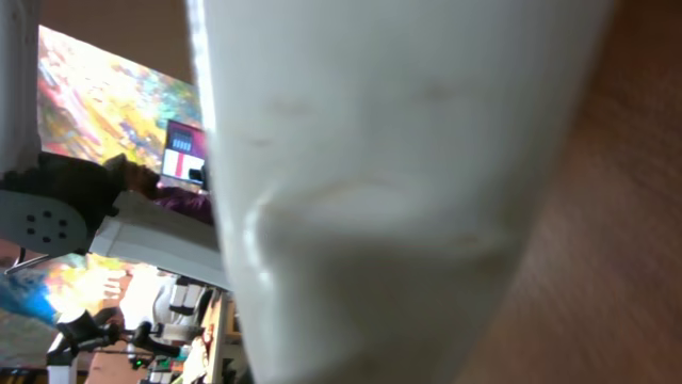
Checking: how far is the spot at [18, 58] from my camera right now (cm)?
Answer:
About 28.8 cm
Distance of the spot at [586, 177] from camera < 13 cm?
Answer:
No
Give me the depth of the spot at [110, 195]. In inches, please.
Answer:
About 14.9 in
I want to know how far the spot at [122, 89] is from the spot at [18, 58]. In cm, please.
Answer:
About 233.0 cm
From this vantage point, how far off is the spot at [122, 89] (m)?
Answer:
About 2.241 m
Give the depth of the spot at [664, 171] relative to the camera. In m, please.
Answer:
About 0.235 m
